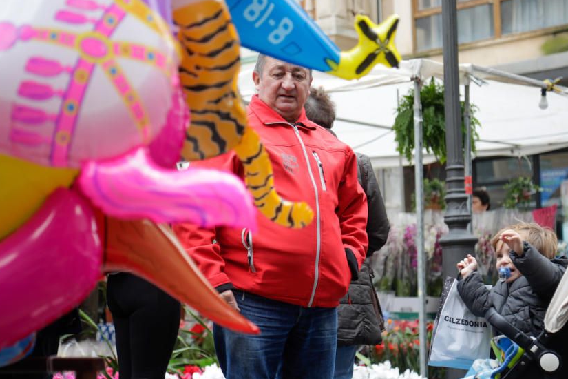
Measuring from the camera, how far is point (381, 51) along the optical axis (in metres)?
1.93

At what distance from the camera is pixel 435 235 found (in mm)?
8756

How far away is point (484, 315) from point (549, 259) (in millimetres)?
661

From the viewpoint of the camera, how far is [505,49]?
1540 centimetres

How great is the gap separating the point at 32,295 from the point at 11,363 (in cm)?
27

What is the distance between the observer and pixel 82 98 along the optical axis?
4.51 ft

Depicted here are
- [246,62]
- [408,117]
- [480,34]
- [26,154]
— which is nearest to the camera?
[26,154]

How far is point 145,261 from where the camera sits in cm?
159

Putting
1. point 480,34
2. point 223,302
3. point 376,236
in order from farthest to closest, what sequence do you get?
point 480,34, point 376,236, point 223,302

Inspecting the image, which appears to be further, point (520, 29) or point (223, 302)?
point (520, 29)

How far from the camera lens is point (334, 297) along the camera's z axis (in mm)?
3362

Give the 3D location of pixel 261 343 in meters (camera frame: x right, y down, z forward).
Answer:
(-0.08, 0.55, 3.25)

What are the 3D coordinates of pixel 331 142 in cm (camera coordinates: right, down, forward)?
(19, -19, 362)

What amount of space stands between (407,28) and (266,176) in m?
15.1

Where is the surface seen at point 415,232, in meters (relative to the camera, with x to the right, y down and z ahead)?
(1.28, 0.42, 8.78)

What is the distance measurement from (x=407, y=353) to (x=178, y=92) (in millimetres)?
5881

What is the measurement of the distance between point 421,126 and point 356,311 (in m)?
2.77

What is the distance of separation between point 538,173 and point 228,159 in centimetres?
1149

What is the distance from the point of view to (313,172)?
335 centimetres

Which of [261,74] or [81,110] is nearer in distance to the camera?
[81,110]

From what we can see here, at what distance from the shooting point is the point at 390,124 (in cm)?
997

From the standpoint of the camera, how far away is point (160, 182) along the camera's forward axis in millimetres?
1370
